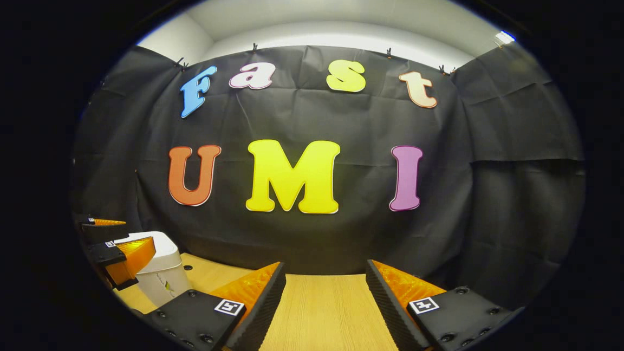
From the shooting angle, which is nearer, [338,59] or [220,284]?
[220,284]

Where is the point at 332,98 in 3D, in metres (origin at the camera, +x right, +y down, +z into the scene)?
(0.081, -0.386, 0.692)

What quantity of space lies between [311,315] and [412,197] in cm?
62.4

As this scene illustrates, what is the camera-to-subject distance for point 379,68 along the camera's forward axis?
70.9 centimetres

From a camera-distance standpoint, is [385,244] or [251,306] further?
[385,244]

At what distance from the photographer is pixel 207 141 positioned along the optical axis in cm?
68.0

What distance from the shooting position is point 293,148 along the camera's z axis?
65.7 cm

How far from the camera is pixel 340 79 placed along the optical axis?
0.713 meters

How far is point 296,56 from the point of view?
74.8 cm

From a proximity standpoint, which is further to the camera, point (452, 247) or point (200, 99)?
point (200, 99)

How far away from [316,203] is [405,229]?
39.8cm

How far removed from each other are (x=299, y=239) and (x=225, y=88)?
2.954 feet

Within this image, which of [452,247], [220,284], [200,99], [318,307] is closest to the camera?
[318,307]

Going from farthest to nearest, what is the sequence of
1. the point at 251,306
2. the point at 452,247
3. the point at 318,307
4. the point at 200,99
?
the point at 200,99 → the point at 452,247 → the point at 318,307 → the point at 251,306

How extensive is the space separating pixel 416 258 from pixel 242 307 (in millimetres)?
824

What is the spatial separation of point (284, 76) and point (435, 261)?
127.6 cm

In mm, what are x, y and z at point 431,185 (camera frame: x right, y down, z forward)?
(499, 40, 604)

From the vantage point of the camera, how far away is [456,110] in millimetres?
591

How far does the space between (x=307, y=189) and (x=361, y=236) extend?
0.986 ft

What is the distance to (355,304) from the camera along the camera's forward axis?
16.78 inches

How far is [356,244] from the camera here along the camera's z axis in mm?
632

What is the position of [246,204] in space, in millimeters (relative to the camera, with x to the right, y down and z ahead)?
(-258, 124, 640)

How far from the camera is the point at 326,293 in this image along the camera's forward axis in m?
0.506
